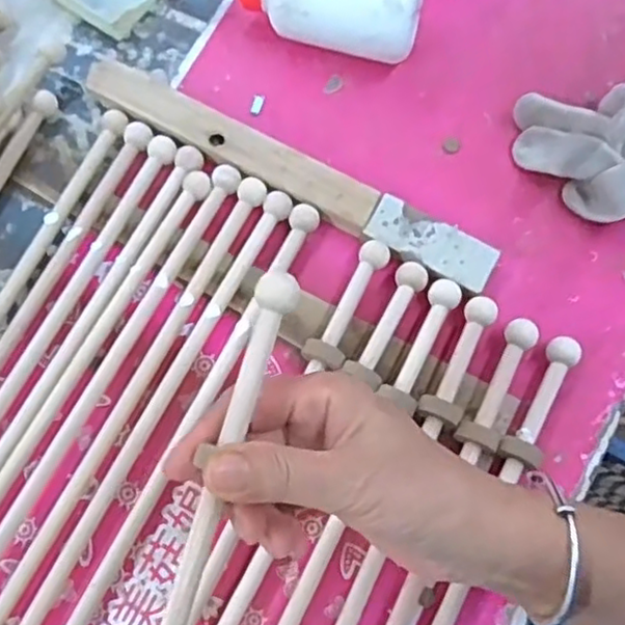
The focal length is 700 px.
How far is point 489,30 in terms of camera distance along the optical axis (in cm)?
49.8

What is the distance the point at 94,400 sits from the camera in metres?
0.421

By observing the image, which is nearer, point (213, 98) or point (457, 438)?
point (457, 438)

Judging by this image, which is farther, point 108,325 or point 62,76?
point 62,76

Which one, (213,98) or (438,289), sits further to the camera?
(213,98)

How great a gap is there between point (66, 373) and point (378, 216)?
0.714 feet

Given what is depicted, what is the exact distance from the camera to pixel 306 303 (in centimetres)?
44.0

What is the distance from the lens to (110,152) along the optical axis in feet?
1.528

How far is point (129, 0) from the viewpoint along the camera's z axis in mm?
499

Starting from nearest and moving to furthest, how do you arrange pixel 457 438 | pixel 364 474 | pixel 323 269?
pixel 364 474 → pixel 457 438 → pixel 323 269

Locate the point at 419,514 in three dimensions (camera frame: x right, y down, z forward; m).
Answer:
(0.044, 0.082, 0.282)

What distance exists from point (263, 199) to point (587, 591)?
11.33 inches

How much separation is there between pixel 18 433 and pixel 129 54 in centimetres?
27.3

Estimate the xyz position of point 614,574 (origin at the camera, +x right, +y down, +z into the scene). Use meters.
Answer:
(0.125, 0.109, 0.292)

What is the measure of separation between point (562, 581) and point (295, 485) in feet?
0.393

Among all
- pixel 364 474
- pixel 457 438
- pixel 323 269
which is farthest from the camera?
pixel 323 269

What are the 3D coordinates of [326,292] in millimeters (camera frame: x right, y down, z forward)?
(8, -12, 443)

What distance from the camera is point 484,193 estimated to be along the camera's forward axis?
47.0 centimetres

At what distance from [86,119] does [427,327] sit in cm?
27.1

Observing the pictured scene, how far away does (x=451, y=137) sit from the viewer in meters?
0.476

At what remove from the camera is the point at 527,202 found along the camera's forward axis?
0.465 meters

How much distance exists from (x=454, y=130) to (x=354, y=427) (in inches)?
10.24

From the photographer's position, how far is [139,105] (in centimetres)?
46.1
